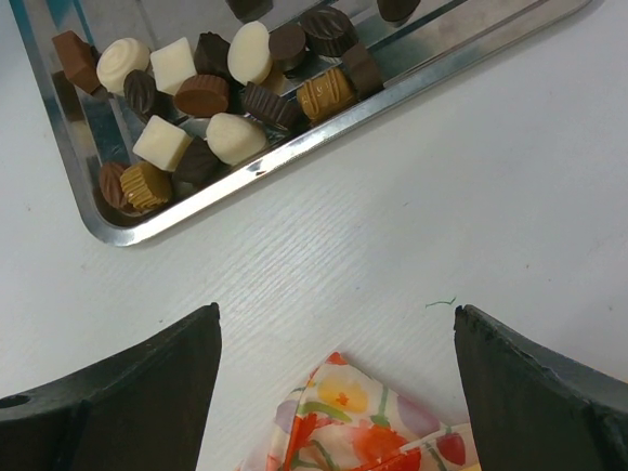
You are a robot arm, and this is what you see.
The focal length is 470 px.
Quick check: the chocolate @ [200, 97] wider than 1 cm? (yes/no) Yes.
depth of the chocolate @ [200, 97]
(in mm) It's roughly 282 mm from the lens.
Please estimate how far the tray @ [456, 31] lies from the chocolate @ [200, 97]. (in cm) Close to 15.5 cm.
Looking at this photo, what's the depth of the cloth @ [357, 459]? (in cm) 24.4 cm or so.
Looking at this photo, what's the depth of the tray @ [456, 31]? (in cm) 26.9 cm.
